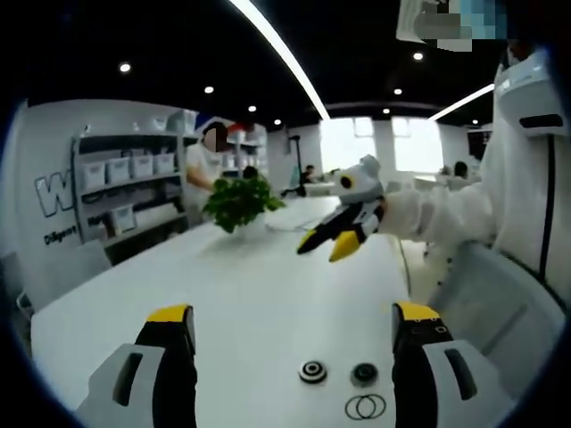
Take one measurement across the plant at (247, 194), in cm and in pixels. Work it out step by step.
True span ≈ 29.3 cm
Edge pixels: (210, 213), (268, 184)
Span in pixels = √((268 - 210)² + (213 - 184)²) = 65 px
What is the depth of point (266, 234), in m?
0.944
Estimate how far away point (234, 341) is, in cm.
30.7
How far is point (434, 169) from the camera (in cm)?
420.5
